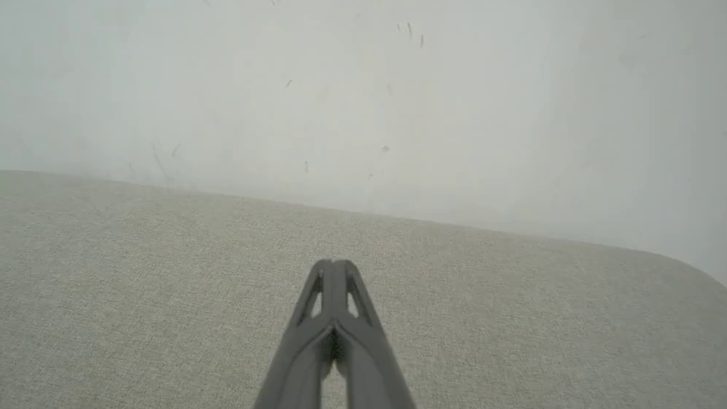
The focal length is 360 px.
In this image, is the spot at pixel (616,106) over 270 millimetres away from the camera? Yes or no? yes
What is the distance between the spot at pixel (617,358) and the spot at pixel (133,70), measured point to point (mm)? Digits only. 687
I need to know if the spot at pixel (281,130) is closer than 1000 millimetres to the camera. Yes or no? yes
Would you say the spot at pixel (405,316) lies more than 100 millimetres from where the camera is? Yes or no? yes
